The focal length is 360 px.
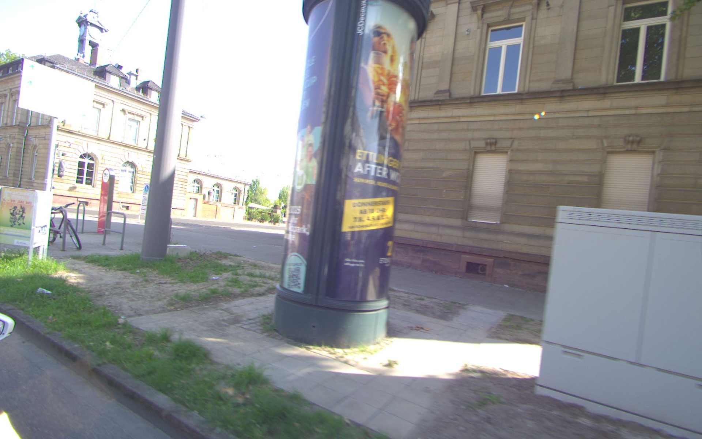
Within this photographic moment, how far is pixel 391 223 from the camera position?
14.8ft

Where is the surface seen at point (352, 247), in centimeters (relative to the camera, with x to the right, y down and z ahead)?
(0, 20, 419)

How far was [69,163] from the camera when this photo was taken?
29.6m

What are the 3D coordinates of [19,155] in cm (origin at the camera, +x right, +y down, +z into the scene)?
(-2854, -610, 3092)

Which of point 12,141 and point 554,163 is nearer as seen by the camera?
point 554,163

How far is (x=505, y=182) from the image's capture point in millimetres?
10928

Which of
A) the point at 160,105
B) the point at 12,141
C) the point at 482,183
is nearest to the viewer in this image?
the point at 160,105

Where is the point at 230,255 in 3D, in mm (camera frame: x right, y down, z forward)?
(-3401, 694, 10009)

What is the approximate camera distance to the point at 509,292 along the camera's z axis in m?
9.19

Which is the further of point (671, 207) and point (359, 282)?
point (671, 207)

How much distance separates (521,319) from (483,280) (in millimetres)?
4637

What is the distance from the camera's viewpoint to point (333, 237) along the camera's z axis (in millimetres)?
4172

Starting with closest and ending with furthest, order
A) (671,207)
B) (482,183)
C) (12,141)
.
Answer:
(671,207) → (482,183) → (12,141)

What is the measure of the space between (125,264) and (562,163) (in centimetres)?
1094

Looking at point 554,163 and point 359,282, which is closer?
point 359,282

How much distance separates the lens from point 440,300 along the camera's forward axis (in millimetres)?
7184

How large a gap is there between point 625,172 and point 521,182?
98.6 inches

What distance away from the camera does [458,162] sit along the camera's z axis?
11.5 meters

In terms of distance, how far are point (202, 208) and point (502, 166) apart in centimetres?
3721

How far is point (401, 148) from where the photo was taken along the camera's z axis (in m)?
4.55

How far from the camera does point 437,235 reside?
1171cm

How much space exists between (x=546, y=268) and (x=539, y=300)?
76.3 inches

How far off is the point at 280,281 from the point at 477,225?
260 inches
